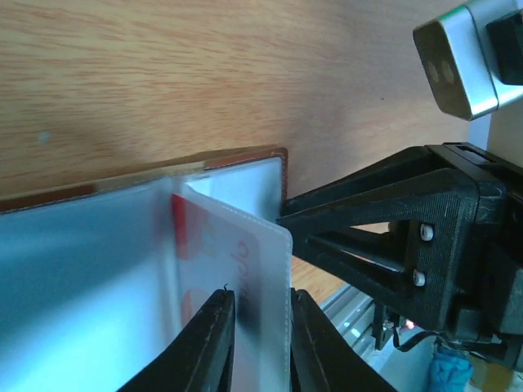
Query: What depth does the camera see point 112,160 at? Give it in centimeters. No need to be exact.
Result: 11cm.
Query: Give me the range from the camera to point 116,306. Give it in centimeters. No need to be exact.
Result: 11cm.
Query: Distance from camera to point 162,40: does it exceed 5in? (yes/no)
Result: No.
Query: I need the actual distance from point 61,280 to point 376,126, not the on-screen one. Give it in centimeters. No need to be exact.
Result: 23cm.
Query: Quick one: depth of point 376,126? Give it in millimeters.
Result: 254mm.
